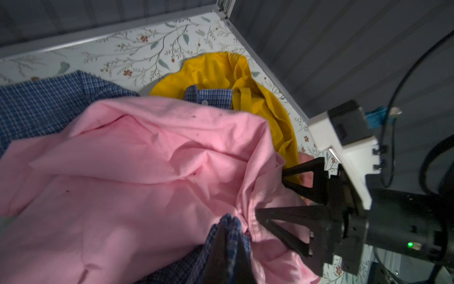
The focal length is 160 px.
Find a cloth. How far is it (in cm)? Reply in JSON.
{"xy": [216, 98], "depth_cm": 28.3}
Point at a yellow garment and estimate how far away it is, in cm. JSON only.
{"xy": [220, 70], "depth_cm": 34.8}
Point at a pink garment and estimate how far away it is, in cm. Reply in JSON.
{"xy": [119, 190], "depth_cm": 17.5}
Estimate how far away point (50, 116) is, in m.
0.224
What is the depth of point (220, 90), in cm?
28.1
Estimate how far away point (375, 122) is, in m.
0.148
